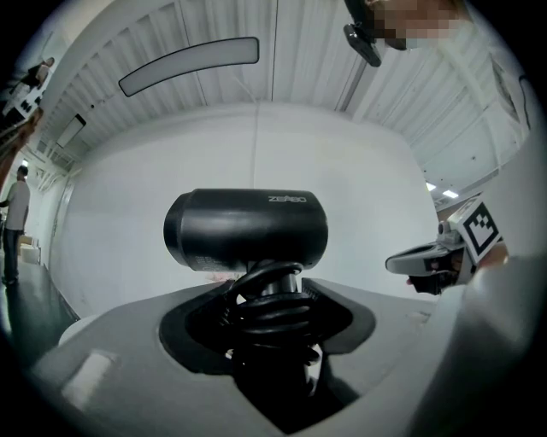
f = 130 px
When pixel (231,131) and pixel (382,211) are compared by camera distance, the farther is pixel (231,131).
Measured from the camera, pixel (338,197) is 30.6 in away.
Along the camera's viewing axis, pixel (220,159) is 33.0 in out.
Pixel (359,173) is at a depth of 33.7 in.
The image puts pixel (159,156) at a depth of 33.5 in.
The estimated depth of pixel (203,128) from the camera is 37.7 in.
The direct distance between pixel (220,159) and pixel (359,173) works out to 40.8 in.
